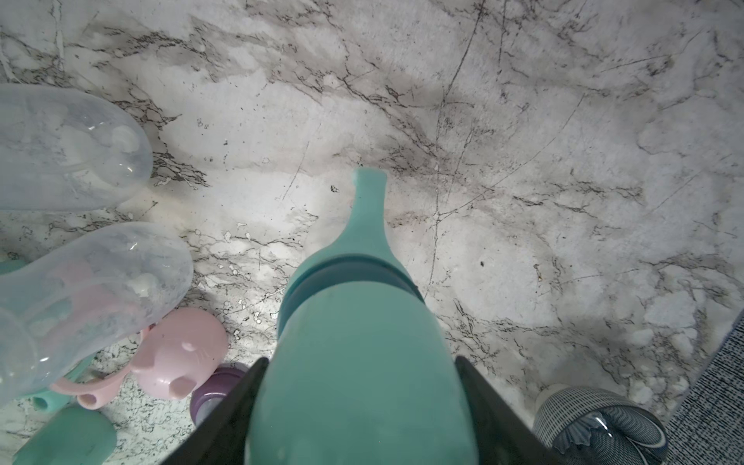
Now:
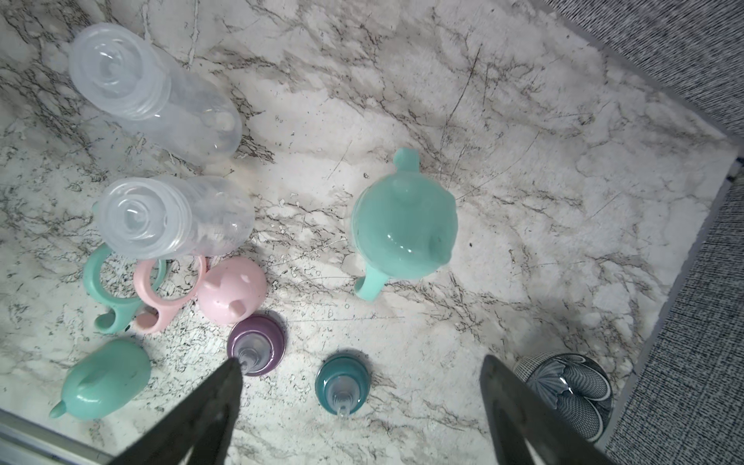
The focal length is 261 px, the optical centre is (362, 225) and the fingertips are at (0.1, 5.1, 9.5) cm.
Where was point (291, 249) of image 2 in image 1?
[249, 292]
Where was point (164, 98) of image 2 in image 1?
out of view
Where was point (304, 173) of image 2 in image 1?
[250, 195]
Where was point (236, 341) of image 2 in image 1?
[198, 406]
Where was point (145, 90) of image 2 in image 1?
out of view
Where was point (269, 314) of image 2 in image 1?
[235, 366]
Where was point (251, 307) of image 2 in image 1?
[205, 374]
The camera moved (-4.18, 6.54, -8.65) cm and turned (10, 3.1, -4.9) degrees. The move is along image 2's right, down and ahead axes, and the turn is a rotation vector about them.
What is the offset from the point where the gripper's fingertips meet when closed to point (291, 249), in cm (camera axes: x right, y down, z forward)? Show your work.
Same point in image 1: (249, 292)
Lens distortion: small
With the camera's turn undone = (249, 292) rotated by (-10, -3.1, 4.9) degrees = (216, 334)
Disparity in y = 334 - 249 = 85 px
Pixels from centre = 334 - 225 = 109 px
Depth = (focal length · move down - pixels from centre · move ahead) / disparity = (261 · 6.54 - 109 · (-8.65)) / 85 = (1706.94 - (-942.85)) / 85 = 2649.79 / 85 = 31.2 cm
Right of the camera ≈ -8.5 cm
Down from the camera ≈ 2.7 cm
Offset = (right, down, depth) - fingertips = (-8.5, 2.7, 31.2) - (0.1, 5.1, 9.5) = (-8.6, -2.4, 21.7) cm
Between the fingers? no
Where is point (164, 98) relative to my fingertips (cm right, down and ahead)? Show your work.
Same point in image 1: out of view, so can't triangulate
Estimated depth ≈ 18.3 cm
Right of the camera ≈ -13.9 cm
Down from the camera ≈ -8.4 cm
Offset = (right, down, depth) - fingertips = (-13.9, -8.4, 18.3) - (0.1, 5.1, 9.5) = (-14.0, -13.5, 8.8) cm
Between the fingers? no
